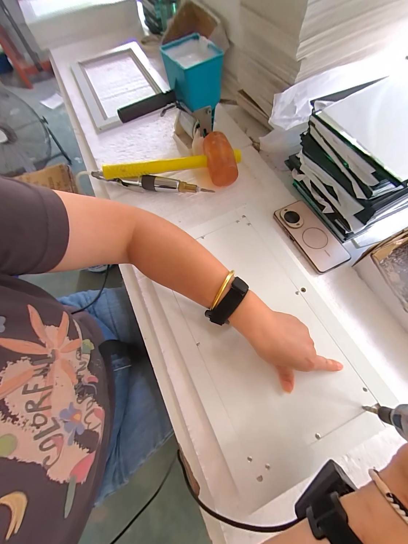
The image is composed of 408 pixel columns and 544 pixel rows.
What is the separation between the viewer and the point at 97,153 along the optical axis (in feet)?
1.909

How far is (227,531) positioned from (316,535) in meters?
0.160

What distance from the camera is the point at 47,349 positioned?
0.211 meters

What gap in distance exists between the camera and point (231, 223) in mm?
439

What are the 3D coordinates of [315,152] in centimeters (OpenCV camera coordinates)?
(21.7, -23.4, 40.9)

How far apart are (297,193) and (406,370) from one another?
0.419 metres

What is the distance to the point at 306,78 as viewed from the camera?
44.9 cm

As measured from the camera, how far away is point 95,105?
2.189 ft

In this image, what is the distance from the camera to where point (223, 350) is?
1.131 ft

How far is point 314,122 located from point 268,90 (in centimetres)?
21.7

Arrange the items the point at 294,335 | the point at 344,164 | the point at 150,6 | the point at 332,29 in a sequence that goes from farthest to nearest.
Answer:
the point at 150,6
the point at 332,29
the point at 344,164
the point at 294,335

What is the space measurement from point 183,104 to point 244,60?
0.247 meters

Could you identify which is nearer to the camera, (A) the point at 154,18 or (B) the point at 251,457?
(B) the point at 251,457

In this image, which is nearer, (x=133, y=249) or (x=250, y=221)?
(x=133, y=249)

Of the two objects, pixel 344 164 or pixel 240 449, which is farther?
pixel 344 164

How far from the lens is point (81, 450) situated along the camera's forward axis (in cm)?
20.8

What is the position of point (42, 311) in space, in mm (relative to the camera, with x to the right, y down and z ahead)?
(-170, 41, 222)

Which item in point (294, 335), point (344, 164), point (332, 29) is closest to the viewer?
point (294, 335)

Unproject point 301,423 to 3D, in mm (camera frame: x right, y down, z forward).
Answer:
(139, 216, 300)

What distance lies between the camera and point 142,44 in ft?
2.651

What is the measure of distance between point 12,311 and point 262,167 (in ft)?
1.835

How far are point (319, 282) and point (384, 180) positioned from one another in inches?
7.33

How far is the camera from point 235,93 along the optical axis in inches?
25.49
